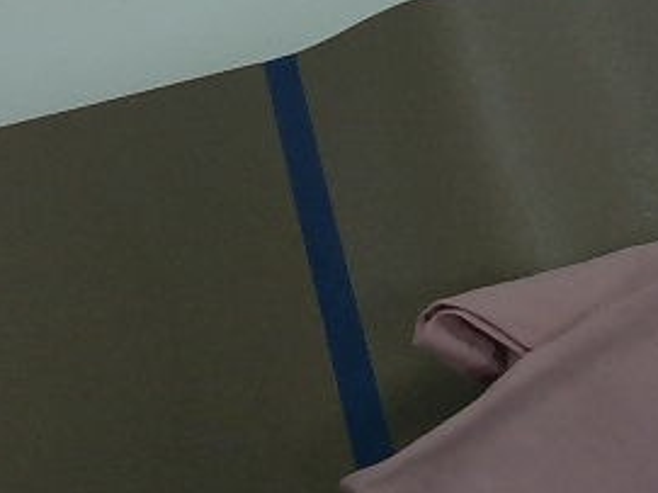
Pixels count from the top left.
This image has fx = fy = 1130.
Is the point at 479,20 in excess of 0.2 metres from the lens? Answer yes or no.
Yes
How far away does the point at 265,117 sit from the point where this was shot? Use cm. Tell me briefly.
Seen from the camera, the point at 265,117 lies at a depth of 33.4 centimetres.
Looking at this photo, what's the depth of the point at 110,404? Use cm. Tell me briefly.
The camera is separated from the point at 110,404 by 30.5 centimetres.
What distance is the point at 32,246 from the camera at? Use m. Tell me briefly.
The point at 32,246 is at a depth of 0.328 metres.
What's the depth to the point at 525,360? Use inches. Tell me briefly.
Relative to the camera, the point at 525,360 sits at a depth of 11.5 inches.
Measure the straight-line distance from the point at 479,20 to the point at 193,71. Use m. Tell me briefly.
A string stretched from the point at 479,20 to the point at 193,71 would measure 0.169 metres.
